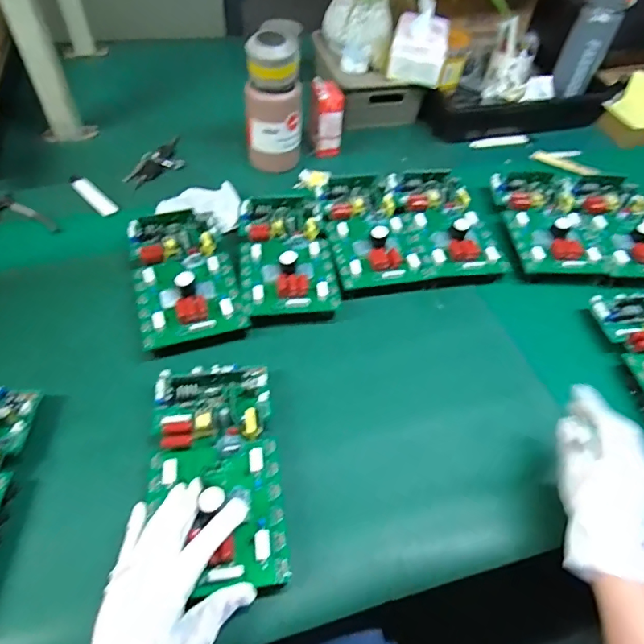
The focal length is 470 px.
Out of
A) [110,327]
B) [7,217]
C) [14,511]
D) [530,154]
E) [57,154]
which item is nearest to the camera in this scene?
[14,511]

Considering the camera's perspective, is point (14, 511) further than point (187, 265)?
No

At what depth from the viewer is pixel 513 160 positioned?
2.895 ft

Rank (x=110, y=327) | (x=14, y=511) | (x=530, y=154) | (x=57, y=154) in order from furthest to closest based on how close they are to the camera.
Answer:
(x=530, y=154) → (x=57, y=154) → (x=110, y=327) → (x=14, y=511)

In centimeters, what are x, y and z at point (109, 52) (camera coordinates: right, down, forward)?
(-46.7, -59.1, 104.0)

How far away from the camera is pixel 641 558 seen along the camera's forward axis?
0.39m

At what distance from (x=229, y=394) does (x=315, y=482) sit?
129 millimetres

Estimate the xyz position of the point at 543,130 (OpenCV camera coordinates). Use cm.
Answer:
(42.9, -37.2, 91.7)

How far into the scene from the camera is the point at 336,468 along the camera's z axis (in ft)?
1.65

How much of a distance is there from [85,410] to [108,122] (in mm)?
606

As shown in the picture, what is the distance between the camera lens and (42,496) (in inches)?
18.53

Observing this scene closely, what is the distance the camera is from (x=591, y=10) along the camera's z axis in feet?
2.78

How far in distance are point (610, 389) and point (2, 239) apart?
838mm

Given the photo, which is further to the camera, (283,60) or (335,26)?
(335,26)

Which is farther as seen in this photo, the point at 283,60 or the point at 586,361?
the point at 283,60

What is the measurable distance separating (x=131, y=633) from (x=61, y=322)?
0.38 metres

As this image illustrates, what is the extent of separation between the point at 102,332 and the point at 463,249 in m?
0.48

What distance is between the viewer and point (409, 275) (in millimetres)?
645

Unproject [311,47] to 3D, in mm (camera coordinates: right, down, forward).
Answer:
(-23, -587, 1015)

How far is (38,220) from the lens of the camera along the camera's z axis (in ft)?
2.28

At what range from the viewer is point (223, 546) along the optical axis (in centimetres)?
40.1

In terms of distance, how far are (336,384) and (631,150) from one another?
31.62 inches

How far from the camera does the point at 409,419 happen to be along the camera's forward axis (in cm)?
54.5
